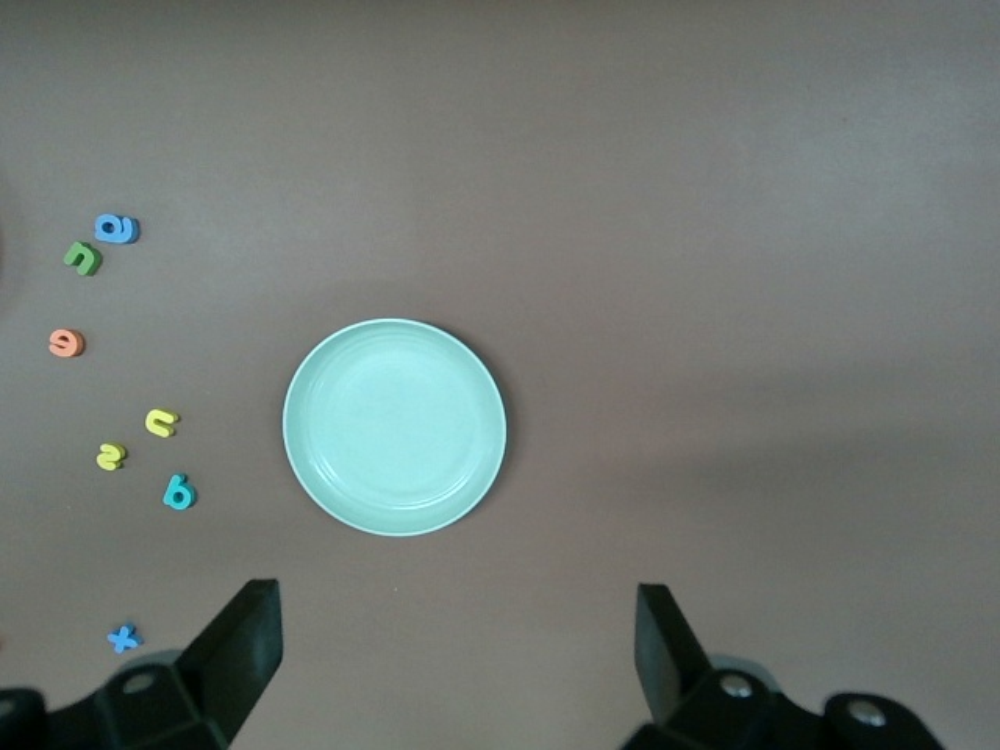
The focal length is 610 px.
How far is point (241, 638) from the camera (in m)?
0.127
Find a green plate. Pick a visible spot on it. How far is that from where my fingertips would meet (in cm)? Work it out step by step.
Where the fingertips would meet: at (464, 597), depth ≈ 16.4 cm
Green plate: at (396, 427), depth ≈ 55.7 cm
Forward = object depth - fingertip depth = 55.7 - 16.4 = 39.3 cm
Right of the fingertips ≈ -8.8 cm
Down from the fingertips ≈ -1.4 cm
Total distance = √(forward² + right² + down²) = √(39.3² + (-8.8)² + (-1.4)²) = 40.3 cm
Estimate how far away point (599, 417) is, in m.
0.555
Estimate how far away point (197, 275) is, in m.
0.544
